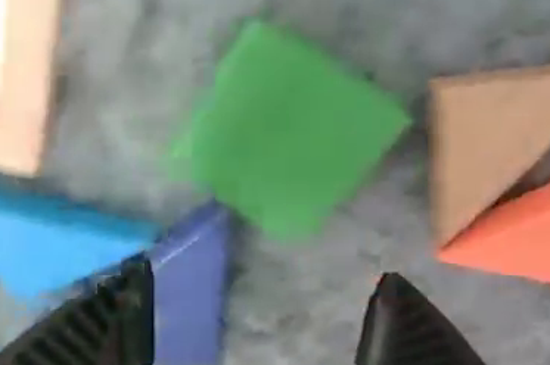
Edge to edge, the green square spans 3.5cm.
